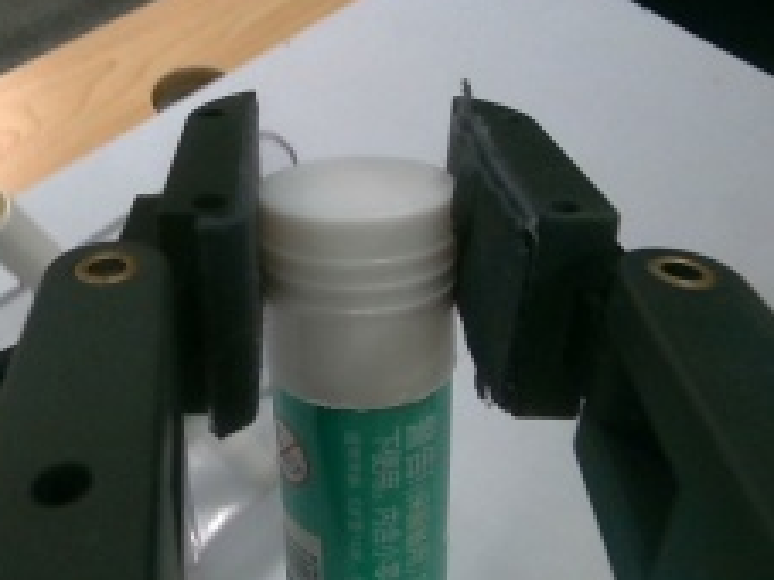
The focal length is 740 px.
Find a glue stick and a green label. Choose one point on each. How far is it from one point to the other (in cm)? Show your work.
Glue stick: pixel (356, 233), depth ≈ 9.5 cm
Green label: pixel (359, 458), depth ≈ 10.0 cm
Difference in the image plane ≈ 3.1 cm
Depth difference = 10.0 − 9.5 = 0.5 cm
Total distance = √(difference in the image plane² + depth difference²) = √(3.1² + 0.5²) = 3.1 cm
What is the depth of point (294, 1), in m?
0.476
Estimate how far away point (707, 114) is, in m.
0.408
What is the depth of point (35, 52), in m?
1.361
